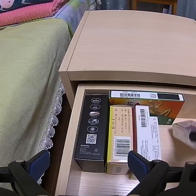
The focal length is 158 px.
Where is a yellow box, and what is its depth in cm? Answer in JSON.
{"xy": [119, 138], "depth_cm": 23.3}
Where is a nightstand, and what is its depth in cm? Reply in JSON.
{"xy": [140, 49], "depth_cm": 30.6}
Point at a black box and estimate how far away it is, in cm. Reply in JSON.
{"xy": [91, 130], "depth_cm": 24.1}
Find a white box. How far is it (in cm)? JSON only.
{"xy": [147, 130], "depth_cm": 24.0}
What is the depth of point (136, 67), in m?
0.273
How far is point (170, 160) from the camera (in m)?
0.274
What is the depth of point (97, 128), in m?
0.242
